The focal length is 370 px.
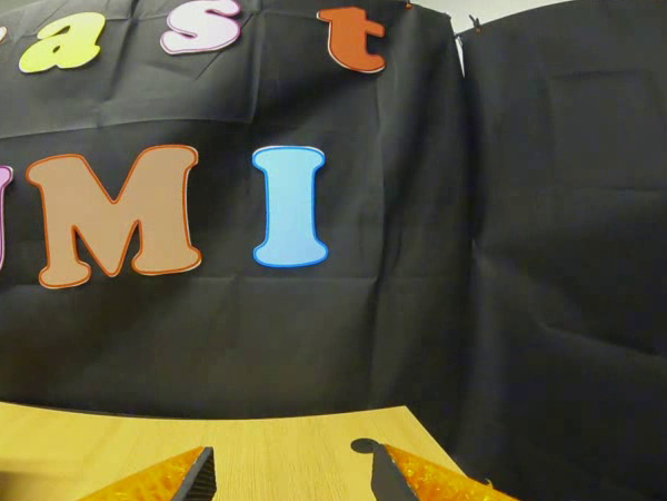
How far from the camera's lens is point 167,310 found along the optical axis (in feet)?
2.22

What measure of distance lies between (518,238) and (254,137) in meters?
0.63

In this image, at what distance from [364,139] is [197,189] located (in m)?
0.39

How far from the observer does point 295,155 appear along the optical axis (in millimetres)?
759

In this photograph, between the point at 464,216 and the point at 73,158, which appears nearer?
the point at 73,158

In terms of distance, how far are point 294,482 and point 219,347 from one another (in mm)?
350

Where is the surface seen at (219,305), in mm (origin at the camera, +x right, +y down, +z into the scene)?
(-229, 121, 706)

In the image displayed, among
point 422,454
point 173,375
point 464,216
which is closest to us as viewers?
point 422,454

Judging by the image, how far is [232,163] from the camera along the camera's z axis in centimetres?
72.2

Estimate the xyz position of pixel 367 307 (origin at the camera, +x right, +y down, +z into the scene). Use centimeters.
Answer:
(7.6, 13.8, 78.8)

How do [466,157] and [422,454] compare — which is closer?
[422,454]

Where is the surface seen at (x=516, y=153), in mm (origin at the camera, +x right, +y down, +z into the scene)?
(443, -286, 787)

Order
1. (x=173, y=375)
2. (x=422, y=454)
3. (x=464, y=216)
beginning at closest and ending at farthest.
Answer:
(x=422, y=454) → (x=173, y=375) → (x=464, y=216)

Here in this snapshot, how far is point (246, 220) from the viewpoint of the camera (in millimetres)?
726

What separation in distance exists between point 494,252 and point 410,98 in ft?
1.52

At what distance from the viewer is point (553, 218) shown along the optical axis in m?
0.69

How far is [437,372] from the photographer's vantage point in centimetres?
84.4

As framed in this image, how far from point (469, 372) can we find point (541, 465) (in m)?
0.34

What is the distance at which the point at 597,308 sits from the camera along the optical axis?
57.6 cm

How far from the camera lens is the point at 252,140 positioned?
73.5cm

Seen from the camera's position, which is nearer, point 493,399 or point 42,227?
point 42,227

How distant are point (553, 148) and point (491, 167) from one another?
0.19 meters

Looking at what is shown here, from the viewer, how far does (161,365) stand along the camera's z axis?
669 mm
